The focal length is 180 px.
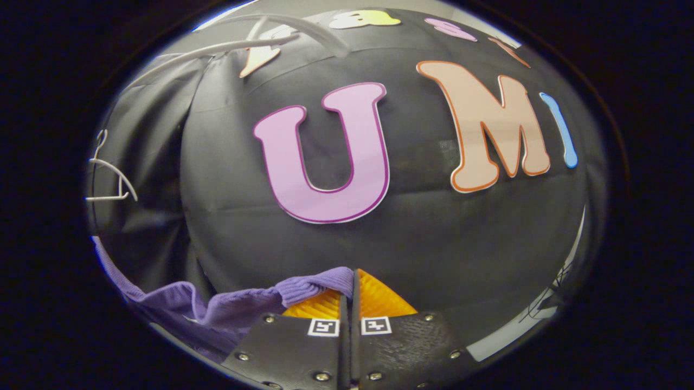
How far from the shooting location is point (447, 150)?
250 mm

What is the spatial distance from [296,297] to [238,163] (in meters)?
0.366

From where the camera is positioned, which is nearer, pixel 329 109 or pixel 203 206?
pixel 329 109

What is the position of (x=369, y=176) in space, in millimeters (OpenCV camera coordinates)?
(36, -44, 288)

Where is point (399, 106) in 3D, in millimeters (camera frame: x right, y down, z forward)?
(91, -185, 256)

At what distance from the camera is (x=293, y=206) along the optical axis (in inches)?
12.84

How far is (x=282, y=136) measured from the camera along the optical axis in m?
0.314

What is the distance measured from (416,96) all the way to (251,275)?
58.9 centimetres

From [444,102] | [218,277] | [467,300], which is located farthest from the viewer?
[218,277]

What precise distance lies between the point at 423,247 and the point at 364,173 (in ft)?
0.609

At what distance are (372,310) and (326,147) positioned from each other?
29.0 centimetres

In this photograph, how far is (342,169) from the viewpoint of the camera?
30.0 cm

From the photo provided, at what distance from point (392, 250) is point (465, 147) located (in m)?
0.247

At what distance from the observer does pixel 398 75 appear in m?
0.243

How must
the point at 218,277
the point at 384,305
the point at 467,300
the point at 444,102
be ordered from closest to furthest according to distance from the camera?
the point at 384,305 → the point at 444,102 → the point at 467,300 → the point at 218,277

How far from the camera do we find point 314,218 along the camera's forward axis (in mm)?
319

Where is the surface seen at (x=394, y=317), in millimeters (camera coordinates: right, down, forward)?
(24, 68, 67)

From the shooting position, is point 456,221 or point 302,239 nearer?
point 456,221

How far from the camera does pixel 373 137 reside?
0.275 meters

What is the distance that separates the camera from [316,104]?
0.291 meters

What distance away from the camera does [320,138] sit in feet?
0.991

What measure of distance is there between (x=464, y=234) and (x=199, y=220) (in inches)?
24.44

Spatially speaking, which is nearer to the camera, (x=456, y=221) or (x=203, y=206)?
(x=456, y=221)
